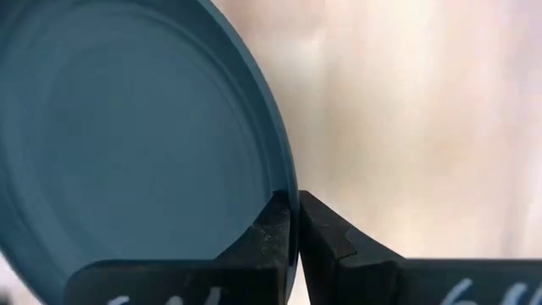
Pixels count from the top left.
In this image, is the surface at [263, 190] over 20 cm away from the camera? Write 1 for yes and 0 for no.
0
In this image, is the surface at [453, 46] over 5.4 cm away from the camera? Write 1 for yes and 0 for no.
1
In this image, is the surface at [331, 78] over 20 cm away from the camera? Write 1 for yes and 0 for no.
0
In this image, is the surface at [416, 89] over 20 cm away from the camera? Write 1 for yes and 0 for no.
0
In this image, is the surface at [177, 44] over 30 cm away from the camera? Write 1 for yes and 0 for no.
0
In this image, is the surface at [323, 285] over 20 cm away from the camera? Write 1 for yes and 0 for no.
0
